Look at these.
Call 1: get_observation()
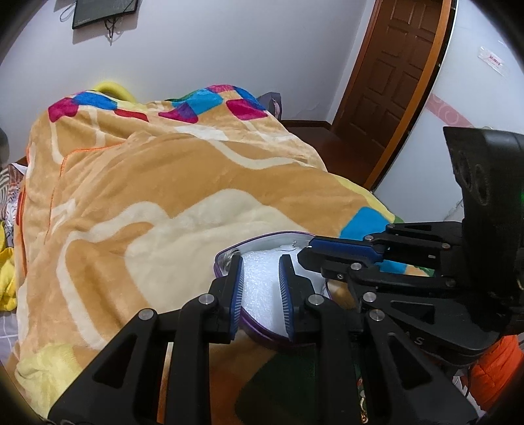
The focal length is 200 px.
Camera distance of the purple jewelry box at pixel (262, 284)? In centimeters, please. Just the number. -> 14.6
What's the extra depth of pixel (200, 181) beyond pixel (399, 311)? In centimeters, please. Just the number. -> 15.0
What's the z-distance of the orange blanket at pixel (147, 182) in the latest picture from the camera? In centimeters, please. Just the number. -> 19.7
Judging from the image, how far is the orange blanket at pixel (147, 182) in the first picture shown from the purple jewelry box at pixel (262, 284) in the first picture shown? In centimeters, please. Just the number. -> 16.3
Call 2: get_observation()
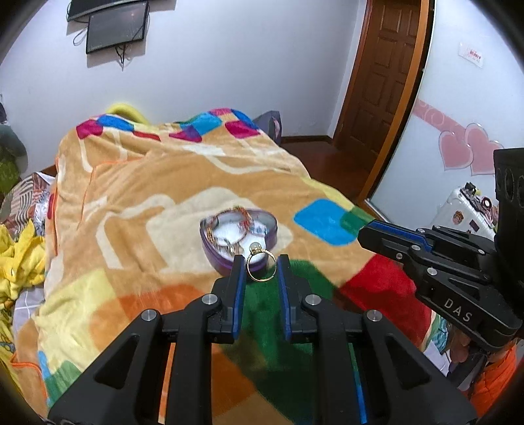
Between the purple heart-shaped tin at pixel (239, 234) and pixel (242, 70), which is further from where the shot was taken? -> pixel (242, 70)
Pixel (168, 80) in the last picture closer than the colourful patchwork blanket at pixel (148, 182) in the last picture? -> no
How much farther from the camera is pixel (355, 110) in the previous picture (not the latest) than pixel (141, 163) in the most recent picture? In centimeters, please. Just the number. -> 131.2
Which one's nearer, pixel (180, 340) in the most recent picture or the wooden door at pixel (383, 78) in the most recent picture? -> pixel (180, 340) in the most recent picture
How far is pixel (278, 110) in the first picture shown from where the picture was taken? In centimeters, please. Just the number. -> 129.4
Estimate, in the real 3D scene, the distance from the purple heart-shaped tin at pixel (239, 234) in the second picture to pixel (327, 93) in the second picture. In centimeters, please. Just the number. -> 206.8
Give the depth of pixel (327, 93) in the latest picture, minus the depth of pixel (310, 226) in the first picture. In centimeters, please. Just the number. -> 152.7
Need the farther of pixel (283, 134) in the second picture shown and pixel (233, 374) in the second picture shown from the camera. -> pixel (283, 134) in the second picture shown
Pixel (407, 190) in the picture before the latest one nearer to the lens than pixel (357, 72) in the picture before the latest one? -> yes
